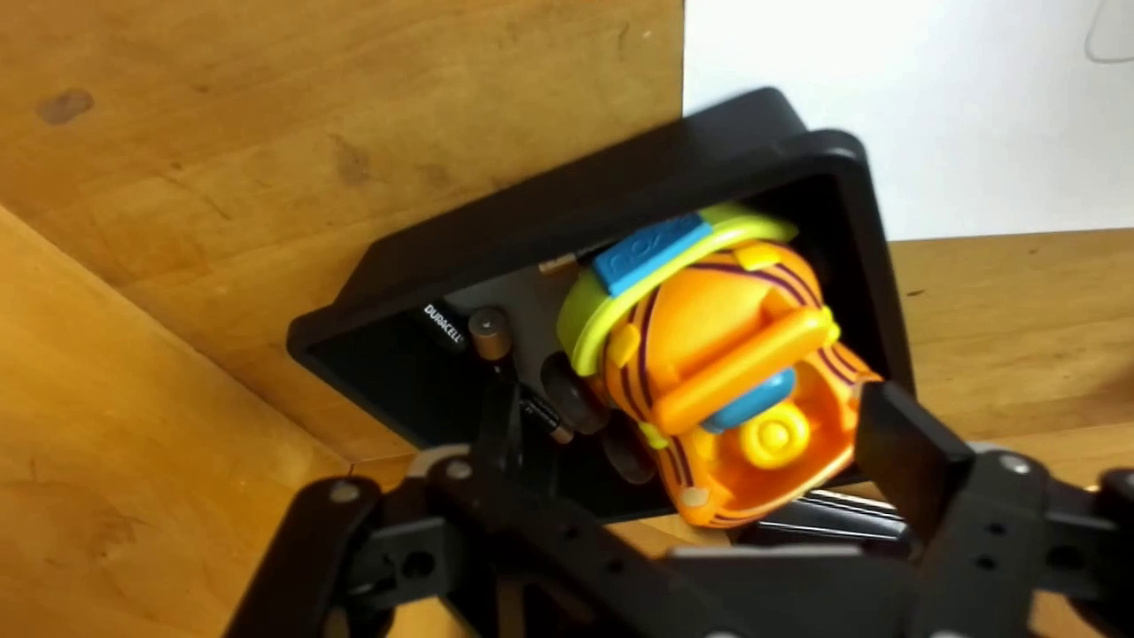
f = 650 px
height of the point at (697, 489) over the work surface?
It's 8.2 cm up.

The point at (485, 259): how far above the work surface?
It's 4.8 cm up.

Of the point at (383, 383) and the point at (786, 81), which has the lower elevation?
It's the point at (786, 81).

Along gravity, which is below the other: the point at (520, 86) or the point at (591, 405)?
The point at (520, 86) is lower.

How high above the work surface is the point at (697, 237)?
Its height is 4.2 cm.

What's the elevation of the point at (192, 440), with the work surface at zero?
It's 3.7 cm up.

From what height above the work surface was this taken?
It's 16.5 cm up.

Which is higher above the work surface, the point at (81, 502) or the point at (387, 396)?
It's the point at (81, 502).

